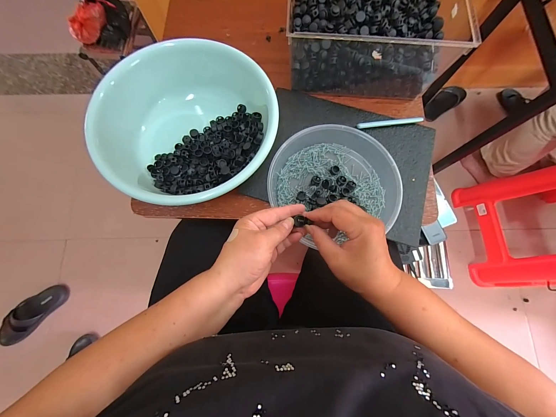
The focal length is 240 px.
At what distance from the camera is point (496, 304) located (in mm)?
942

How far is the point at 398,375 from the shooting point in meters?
0.17

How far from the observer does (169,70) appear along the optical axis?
416 millimetres

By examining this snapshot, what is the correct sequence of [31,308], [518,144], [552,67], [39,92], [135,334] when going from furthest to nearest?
1. [39,92]
2. [31,308]
3. [518,144]
4. [552,67]
5. [135,334]

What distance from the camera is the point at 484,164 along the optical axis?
3.281ft

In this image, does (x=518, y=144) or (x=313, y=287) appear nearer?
(x=313, y=287)

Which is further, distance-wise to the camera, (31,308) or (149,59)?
(31,308)

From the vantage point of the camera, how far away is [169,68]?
1.357ft

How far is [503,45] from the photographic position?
44.40 inches

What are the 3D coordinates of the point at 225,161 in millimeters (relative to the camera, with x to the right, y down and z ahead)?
(-97, -87, 438)

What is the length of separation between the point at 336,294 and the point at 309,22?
0.54 metres

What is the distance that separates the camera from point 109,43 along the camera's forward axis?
3.744 ft

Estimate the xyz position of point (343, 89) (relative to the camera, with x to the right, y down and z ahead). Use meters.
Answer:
(0.141, -0.257, 0.508)

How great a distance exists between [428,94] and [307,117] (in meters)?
0.99

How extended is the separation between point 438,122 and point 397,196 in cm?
108.6

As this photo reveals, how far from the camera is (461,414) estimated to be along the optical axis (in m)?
0.15

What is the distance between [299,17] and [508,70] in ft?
5.00

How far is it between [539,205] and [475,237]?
364mm

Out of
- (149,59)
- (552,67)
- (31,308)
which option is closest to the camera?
(149,59)

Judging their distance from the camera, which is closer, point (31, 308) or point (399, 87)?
point (399, 87)

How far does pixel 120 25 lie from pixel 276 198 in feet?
4.33

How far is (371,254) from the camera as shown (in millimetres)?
250

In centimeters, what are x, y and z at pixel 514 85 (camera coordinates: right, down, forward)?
(131.5, -68.4, 130.9)
